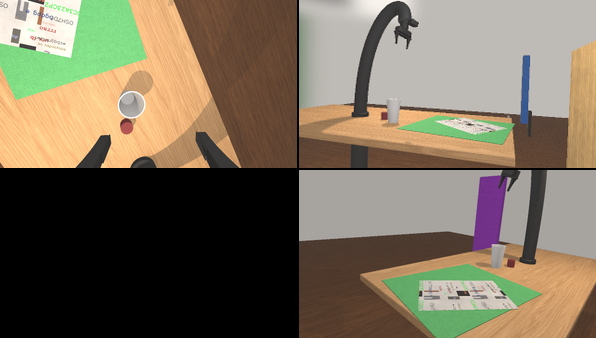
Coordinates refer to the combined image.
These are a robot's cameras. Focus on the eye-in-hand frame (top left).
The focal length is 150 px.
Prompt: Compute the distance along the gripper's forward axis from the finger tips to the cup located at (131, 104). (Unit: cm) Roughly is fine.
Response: The cup located at (131, 104): 34 cm.

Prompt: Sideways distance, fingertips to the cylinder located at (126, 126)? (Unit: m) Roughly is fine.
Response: 0.07 m to the left, more or less.

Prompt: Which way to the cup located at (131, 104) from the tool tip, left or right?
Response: My answer: left.

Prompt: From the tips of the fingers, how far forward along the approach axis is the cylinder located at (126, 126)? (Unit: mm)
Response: Roughly 303 mm.

